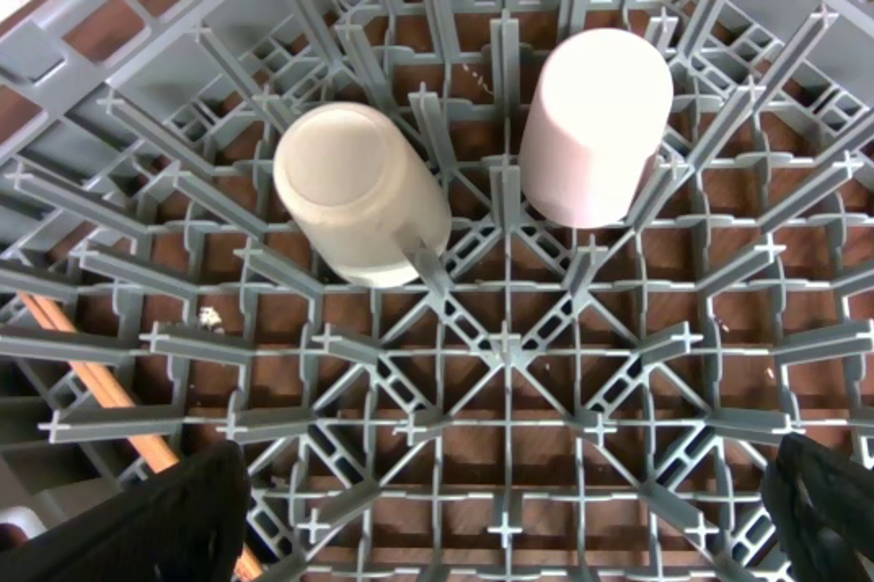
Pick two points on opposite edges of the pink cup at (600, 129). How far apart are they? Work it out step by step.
Actual size ≈ 5.9 cm
Edge pixels: (530, 110), (657, 145)
Apparent size = sqrt((657 - 530)^2 + (145 - 110)^2) = 132 px
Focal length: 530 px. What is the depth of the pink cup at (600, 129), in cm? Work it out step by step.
Depth = focal length * actual size / apparent size = 530 * 5.9 / 132 = 23.7 cm
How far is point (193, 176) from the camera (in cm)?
25.0
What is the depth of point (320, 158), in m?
0.221
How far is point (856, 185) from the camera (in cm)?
31.7
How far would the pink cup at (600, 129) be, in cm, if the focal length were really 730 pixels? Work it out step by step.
Depth = focal length * actual size / apparent size = 730 * 5.9 / 132 = 32.6 cm
